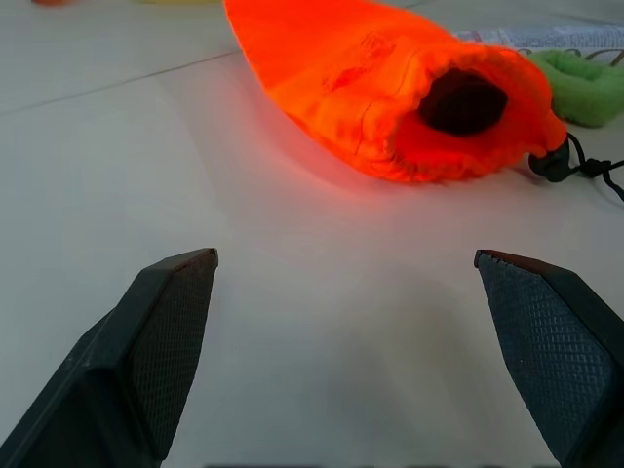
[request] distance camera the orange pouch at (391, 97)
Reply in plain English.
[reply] Looking through the camera, the orange pouch at (391, 97) is about 148 millimetres away.
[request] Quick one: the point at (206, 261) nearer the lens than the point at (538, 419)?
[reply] no
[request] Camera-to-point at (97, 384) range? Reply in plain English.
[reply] In camera coordinates, the point at (97, 384) has a depth of 57 millimetres.
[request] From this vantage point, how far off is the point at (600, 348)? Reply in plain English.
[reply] Looking through the camera, the point at (600, 348) is about 60 millimetres away.
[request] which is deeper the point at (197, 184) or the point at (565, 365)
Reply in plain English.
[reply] Comparing how far the point at (197, 184) and the point at (565, 365) are from the camera, the farther is the point at (197, 184).
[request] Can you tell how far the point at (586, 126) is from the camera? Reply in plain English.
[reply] The point at (586, 126) appears at a camera distance of 235 millimetres.
